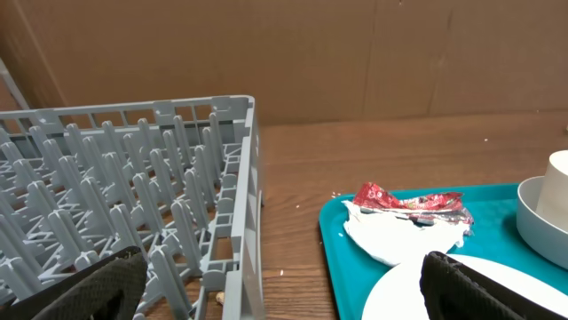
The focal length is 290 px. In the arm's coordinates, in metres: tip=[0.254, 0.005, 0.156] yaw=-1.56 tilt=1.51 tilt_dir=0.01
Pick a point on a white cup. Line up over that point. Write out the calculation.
White cup: pixel (553, 199)
Spot straight below the gripper: below the image
Error right in the image ≈ 0.253 m
Error up in the image ≈ 0.150 m
Image right, in the arm's axes = (cos(yaw), sin(yaw)) = (cos(-1.56), sin(-1.56)) = (0.011, -1.000)
Image up, in the arm's axes = (-sin(yaw), cos(yaw)) = (1.000, 0.011)
Move = error right × image right + error up × image up = 0.253 × (0.011, -1.000) + 0.150 × (1.000, 0.011) = (0.153, -0.251) m
Target = tip + move = (0.254, 0.005) + (0.153, -0.251) = (0.407, -0.246) m
Length of the move = √(0.153² + (-0.251)²) = 0.294 m
Lined up already (within 0.02 m)? 0.294 ≥ 0.02, so no
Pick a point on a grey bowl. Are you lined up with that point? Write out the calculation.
Grey bowl: pixel (545, 236)
Spot straight below the gripper: below the image
Error right in the image ≈ 0.244 m
Error up in the image ≈ 0.133 m
Image right, in the arm's axes = (cos(yaw), sin(yaw)) = (cos(-1.56), sin(-1.56)) = (0.011, -1.000)
Image up, in the arm's axes = (-sin(yaw), cos(yaw)) = (1.000, 0.011)
Move = error right × image right + error up × image up = 0.244 × (0.011, -1.000) + 0.133 × (1.000, 0.011) = (0.136, -0.243) m
Target = tip + move = (0.254, 0.005) + (0.136, -0.243) = (0.390, -0.238) m
Length of the move = √(0.136² + (-0.243)²) = 0.278 m
Lined up (within 0.02 m)? 0.278 ≥ 0.02, so no
